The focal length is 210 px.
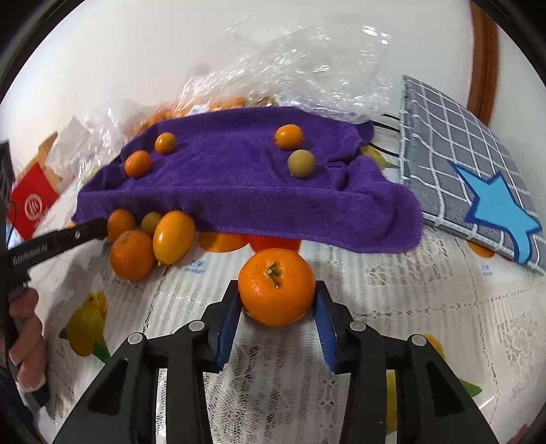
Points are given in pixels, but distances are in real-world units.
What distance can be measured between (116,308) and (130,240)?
0.057 meters

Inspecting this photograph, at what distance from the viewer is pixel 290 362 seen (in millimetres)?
100

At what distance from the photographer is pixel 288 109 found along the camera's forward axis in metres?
0.263

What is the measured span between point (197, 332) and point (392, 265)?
0.430ft

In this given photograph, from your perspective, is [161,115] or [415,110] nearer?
[415,110]

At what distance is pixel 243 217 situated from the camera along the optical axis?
5.99 inches

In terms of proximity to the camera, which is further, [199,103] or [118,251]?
[199,103]

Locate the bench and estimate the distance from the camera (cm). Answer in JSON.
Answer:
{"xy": [427, 301], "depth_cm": 11.1}

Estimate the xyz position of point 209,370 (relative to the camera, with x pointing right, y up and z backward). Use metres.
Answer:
(-0.024, -0.049, -0.061)

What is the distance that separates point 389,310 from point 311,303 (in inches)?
2.12

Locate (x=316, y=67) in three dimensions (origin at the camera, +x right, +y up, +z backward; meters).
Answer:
(0.063, 0.267, -0.257)

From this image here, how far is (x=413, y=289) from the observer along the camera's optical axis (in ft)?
0.390

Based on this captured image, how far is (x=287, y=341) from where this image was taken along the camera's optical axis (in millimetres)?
109

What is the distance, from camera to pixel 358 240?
0.454 feet

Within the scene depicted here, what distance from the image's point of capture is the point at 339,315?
3.18 inches

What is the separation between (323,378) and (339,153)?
0.626 ft

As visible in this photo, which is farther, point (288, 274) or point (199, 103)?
point (199, 103)

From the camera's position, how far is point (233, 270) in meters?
0.144
